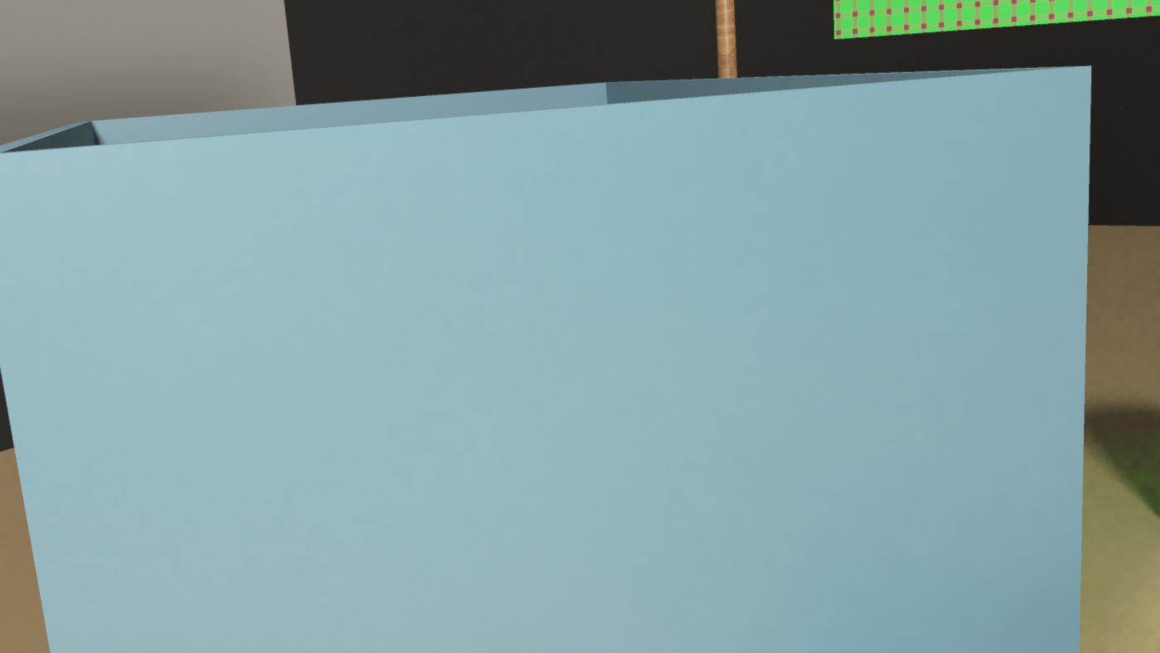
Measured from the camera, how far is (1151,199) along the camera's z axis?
2.956 metres

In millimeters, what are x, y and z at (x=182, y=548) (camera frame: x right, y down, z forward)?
(-96, 54, 290)

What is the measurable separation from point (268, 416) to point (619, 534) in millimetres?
100

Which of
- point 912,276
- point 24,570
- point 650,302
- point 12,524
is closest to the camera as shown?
point 650,302

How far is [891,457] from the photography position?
353mm

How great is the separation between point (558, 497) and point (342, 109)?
1.330 feet

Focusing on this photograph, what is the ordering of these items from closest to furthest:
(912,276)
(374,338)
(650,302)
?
1. (374,338)
2. (650,302)
3. (912,276)

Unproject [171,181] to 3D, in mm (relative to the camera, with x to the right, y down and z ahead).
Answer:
(-93, -33, 275)

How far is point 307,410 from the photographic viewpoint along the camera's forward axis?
11.58 inches

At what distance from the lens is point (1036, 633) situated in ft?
1.257

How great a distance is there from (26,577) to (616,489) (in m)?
0.406

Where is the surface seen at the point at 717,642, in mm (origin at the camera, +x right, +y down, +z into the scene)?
(40, 91, 345)

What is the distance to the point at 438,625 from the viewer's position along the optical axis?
0.316 metres

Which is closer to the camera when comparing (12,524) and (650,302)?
(650,302)

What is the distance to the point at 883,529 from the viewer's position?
35.7cm

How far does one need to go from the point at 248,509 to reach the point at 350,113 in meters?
0.412

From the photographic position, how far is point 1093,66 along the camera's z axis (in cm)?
299.0

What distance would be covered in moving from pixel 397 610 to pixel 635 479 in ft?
0.236

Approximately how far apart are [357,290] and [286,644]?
0.092 meters

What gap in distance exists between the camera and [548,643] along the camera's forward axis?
0.327m

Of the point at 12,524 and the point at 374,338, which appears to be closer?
the point at 374,338

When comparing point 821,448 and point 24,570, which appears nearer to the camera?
point 821,448

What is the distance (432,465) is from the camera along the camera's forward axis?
12.10 inches
